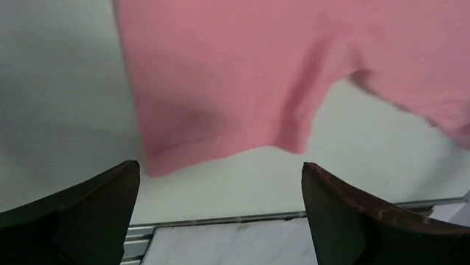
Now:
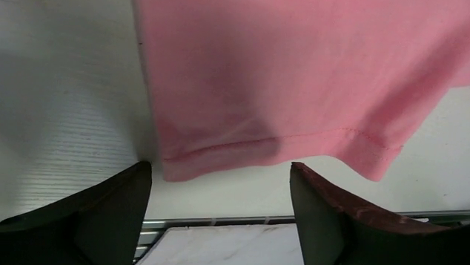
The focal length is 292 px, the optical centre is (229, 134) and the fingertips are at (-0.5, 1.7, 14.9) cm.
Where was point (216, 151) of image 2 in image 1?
[186, 146]
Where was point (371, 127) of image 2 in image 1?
[287, 116]
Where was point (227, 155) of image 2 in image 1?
[195, 149]
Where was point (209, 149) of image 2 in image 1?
[181, 145]
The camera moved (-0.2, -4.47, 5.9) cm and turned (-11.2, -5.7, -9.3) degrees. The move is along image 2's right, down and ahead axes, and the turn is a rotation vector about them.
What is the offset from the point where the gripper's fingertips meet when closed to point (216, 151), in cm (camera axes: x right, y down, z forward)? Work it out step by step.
In image 1: (186, 146)
Lens distortion: small
Without the rotation = (186, 146) rotated by (11.2, 5.7, 9.3) degrees = (218, 84)
Shift in y = 84 - 151 = -67 px
Pixels from centre = 84 - 134 = -50 px
Depth = (focal length * move down - pixels from centre * move ahead) / shift = (292 * (-4.47) - (-50) * 5.9) / (-67) = (-1305.24 - (-295)) / (-67) = -1010.24 / (-67) = 15.1 cm
Right of the camera = (x - centre x) * depth / focal length = (216 - 229) * 15.1 / 292 = -0.7 cm
Down from the camera = (y - centre y) * depth / focal length = (151 - 134) * 15.1 / 292 = 0.9 cm
From the fingertips = (right, down, depth) - fingertips = (-0.7, 0.9, 15.1) - (-0.5, 1.7, 14.9) = (-0.2, -0.8, 0.2) cm
Would closing now pinch that exact spot? maybe
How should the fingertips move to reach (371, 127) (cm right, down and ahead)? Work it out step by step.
In image 1: (287, 116)
Lens distortion: small
Without the rotation = (287, 116) rotated by (11.2, 5.7, 9.3) degrees = (327, 69)
Shift in y = 69 - 127 = -58 px
Pixels from centre = 69 - 134 = -65 px
Depth = (focal length * move down - pixels from centre * move ahead) / shift = (292 * (-4.47) - (-65) * 5.9) / (-58) = (-1305.24 - (-383.5)) / (-58) = -921.74 / (-58) = 15.9 cm
Right of the camera = (x - centre x) * depth / focal length = (371 - 229) * 15.9 / 292 = 7.7 cm
Down from the camera = (y - centre y) * depth / focal length = (127 - 134) * 15.9 / 292 = -0.4 cm
From the fingertips = (right, down, depth) - fingertips = (7.7, -0.4, 15.9) - (-0.5, 1.7, 14.9) = (8.2, -2.1, 1.0) cm
Would closing now pinch that exact spot? no
